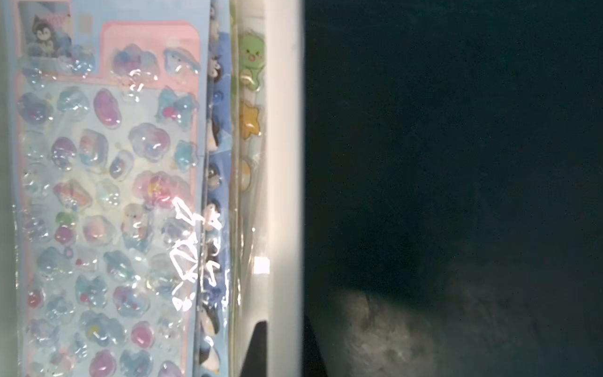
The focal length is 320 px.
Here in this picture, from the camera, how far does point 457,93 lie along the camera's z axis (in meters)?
0.13

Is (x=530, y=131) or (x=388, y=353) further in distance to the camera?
(x=388, y=353)

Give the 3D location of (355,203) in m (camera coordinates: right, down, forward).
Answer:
(0.022, 0.005, 0.139)

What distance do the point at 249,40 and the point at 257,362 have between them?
3.54 inches

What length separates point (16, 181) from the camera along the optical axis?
12.1 cm

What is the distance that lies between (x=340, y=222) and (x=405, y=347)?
0.178ft

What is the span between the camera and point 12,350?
0.14 m

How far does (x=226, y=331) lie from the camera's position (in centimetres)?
12.4

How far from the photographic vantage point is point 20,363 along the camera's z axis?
0.14 m

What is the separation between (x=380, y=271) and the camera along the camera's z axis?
0.460 feet

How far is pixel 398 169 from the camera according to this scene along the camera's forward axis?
0.13 meters

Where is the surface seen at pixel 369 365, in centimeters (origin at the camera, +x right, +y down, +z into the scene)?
(2.8, 7.0, 14.6)

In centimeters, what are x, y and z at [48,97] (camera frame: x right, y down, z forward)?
(-9.8, -3.3, 10.9)

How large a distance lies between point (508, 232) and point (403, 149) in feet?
0.15

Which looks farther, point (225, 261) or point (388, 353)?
point (388, 353)

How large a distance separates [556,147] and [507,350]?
7.2cm

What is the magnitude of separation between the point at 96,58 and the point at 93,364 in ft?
0.40

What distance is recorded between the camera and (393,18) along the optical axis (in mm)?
128

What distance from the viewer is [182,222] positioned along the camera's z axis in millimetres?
116

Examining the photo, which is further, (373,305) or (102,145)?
(373,305)

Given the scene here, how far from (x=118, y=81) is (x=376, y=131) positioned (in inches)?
4.03
